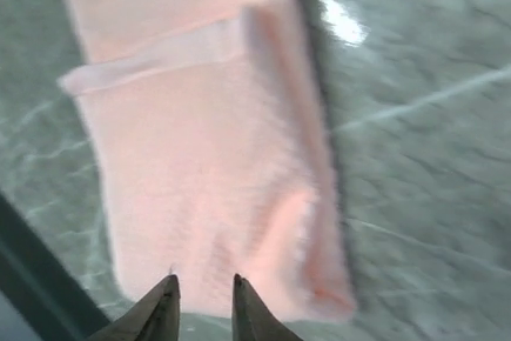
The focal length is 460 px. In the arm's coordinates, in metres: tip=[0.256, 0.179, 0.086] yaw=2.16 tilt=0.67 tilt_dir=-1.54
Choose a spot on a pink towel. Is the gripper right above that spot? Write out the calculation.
Pink towel: at (196, 92)
Where the gripper would land: (289, 212)
Gap right in the picture ≈ -0.053 m
Gap up in the picture ≈ 0.040 m
Picture right, in the arm's axes = (cos(yaw), sin(yaw)) = (cos(2.16), sin(2.16)) = (-0.556, 0.831)
Picture up, in the arm's axes = (-sin(yaw), cos(yaw)) = (-0.831, -0.556)
Move = gap right × picture right + gap up × picture up = -0.053 × (-0.556, 0.831) + 0.040 × (-0.831, -0.556) = (-0.004, -0.066) m
Target = tip + move = (0.256, 0.179) + (-0.004, -0.066) = (0.252, 0.113) m
Distance to move = √((-0.004)² + (-0.066)²) = 0.066 m
Lined up (within 0.02 m)? 0.066 ≥ 0.02, so no
